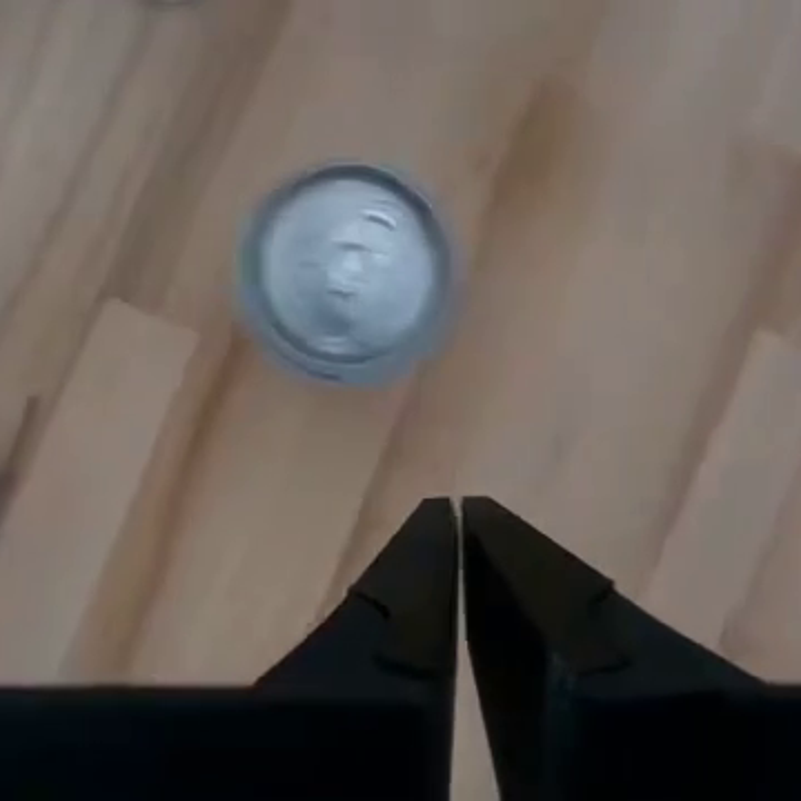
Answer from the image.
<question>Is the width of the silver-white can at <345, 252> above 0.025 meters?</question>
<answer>yes</answer>
